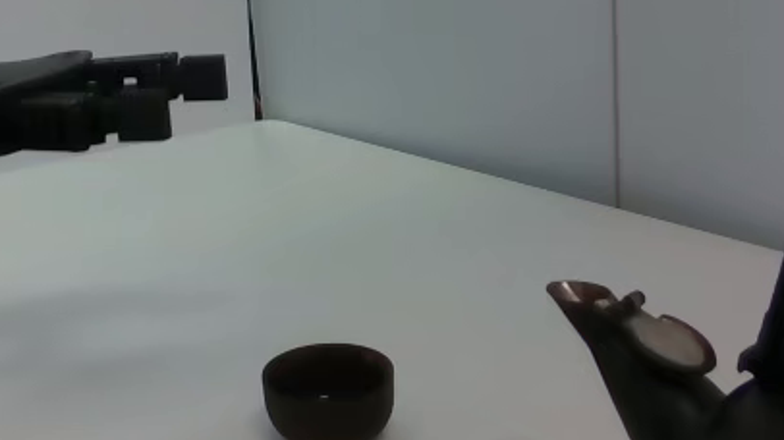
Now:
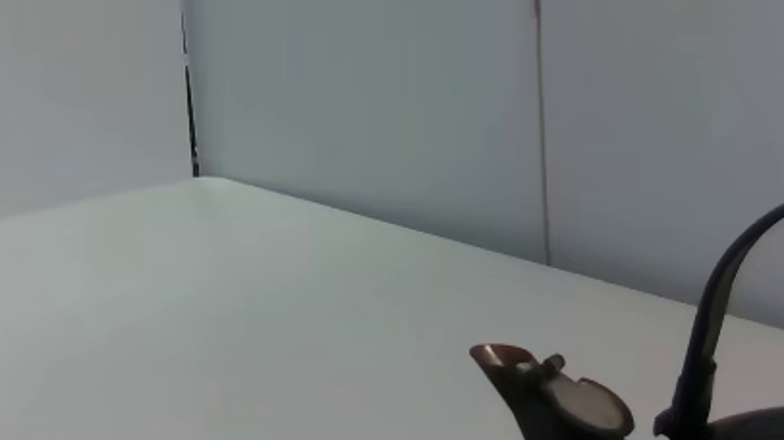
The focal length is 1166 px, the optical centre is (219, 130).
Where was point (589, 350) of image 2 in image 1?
[665, 287]
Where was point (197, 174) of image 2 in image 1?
[260, 117]
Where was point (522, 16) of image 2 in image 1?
out of view
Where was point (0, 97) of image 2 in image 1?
[63, 36]
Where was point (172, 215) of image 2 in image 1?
[234, 155]
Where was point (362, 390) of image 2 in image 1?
[426, 329]
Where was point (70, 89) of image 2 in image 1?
[132, 29]
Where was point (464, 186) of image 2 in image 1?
[532, 127]
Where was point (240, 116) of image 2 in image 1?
[302, 57]
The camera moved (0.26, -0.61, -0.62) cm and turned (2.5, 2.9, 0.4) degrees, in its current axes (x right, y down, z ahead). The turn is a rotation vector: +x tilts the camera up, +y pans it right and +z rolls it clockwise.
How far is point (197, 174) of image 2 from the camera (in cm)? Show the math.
In image 1: (260, 117)
Lens distortion: small
Without the rotation = (260, 117) rotated by (-2.5, -2.9, -0.4) degrees = (201, 168)
Disparity in y = 168 - 174 = -6 px, too small to triangulate
Depth by eye ≈ 106.1 cm
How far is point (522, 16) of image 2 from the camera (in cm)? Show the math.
In image 1: out of view, so can't triangulate
Depth by eye ≈ 72.9 cm
